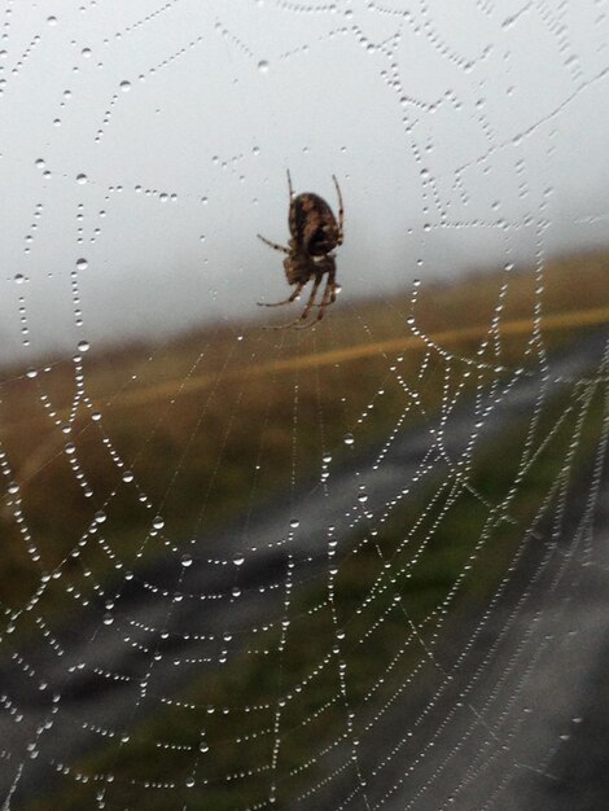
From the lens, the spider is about one hundred sixty-four millimetres away.
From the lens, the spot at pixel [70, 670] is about one hundred sixty-seven millimetres away.
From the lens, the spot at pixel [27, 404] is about one hundred forty-six millimetres away.
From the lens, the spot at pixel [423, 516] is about two hundred six millimetres away.
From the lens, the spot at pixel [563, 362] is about two hundred ten millimetres away.
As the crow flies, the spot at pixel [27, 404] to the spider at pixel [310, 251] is forty-one millimetres.
